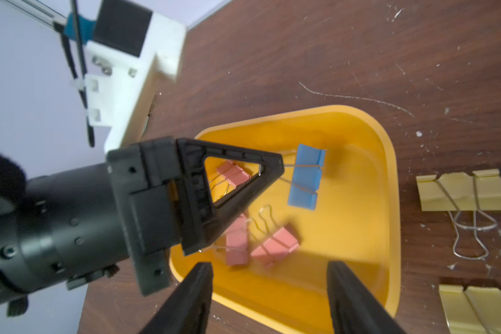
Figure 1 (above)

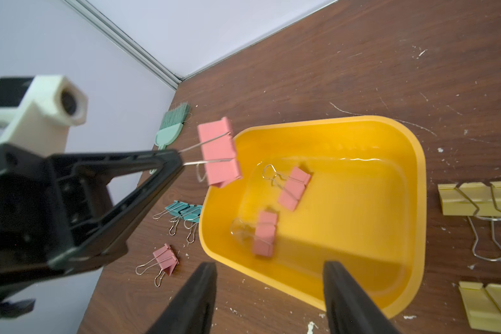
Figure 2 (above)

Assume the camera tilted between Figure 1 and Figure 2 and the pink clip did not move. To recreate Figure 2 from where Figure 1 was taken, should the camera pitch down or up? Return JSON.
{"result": "down"}

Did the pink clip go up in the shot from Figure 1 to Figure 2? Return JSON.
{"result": "yes"}

